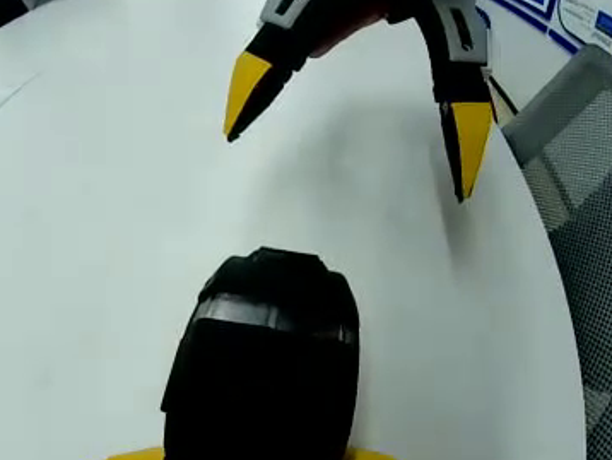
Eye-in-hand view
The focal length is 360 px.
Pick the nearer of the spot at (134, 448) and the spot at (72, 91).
The spot at (134, 448) is nearer the lens.
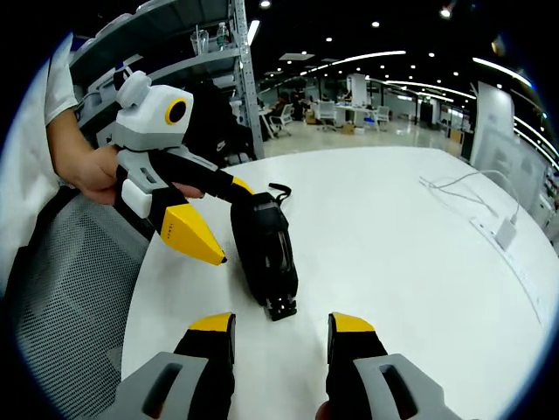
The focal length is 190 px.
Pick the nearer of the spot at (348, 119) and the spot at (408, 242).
The spot at (408, 242) is nearer the lens.
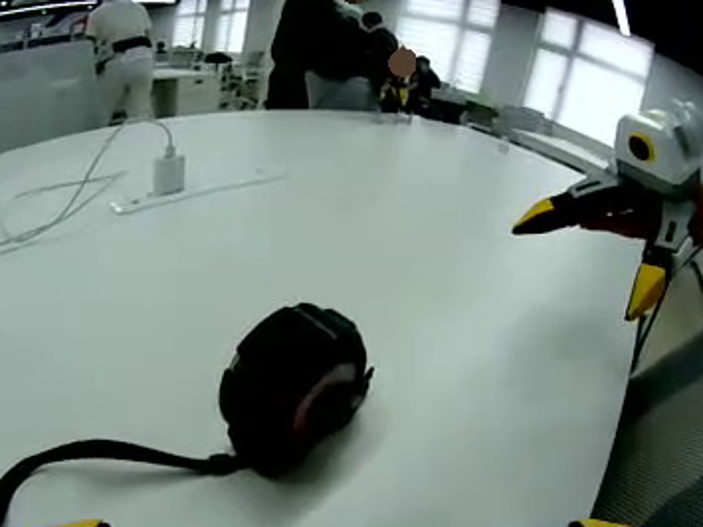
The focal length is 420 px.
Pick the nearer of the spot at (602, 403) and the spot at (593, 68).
The spot at (602, 403) is nearer the lens.
